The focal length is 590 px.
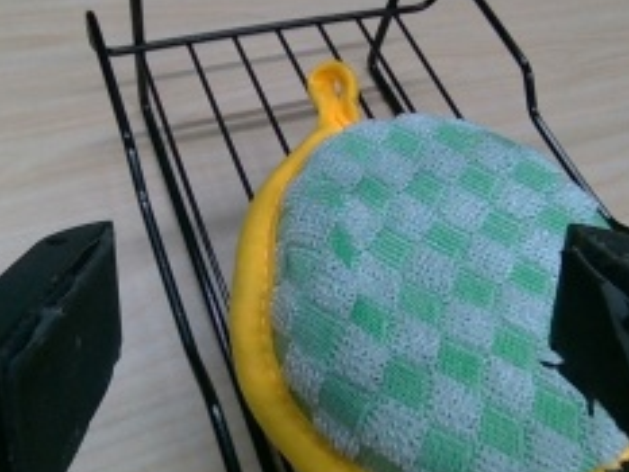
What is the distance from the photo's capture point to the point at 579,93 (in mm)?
291

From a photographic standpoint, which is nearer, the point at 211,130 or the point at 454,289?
the point at 454,289

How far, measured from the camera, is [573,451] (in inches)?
5.32

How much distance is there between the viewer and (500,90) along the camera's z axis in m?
0.281

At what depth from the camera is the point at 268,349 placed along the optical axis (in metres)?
0.148

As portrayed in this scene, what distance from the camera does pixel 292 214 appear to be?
0.157m

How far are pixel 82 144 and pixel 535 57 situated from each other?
221 millimetres

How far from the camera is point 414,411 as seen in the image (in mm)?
133

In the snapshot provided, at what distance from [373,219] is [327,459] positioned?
0.198ft

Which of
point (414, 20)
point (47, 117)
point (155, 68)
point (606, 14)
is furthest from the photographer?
point (606, 14)

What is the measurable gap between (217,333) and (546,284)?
10.5 cm

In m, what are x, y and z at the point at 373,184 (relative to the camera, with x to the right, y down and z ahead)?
(0.016, -0.014, 0.161)

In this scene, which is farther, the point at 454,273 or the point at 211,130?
the point at 211,130

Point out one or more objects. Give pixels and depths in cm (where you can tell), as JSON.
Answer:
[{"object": "black wire rack", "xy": [174, 214]}, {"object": "round pot holder", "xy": [414, 335], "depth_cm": 14.1}]

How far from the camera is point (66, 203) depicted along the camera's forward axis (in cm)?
21.1

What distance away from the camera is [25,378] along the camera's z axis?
0.064 meters

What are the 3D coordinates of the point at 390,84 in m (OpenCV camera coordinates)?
(0.034, -0.070, 0.271)
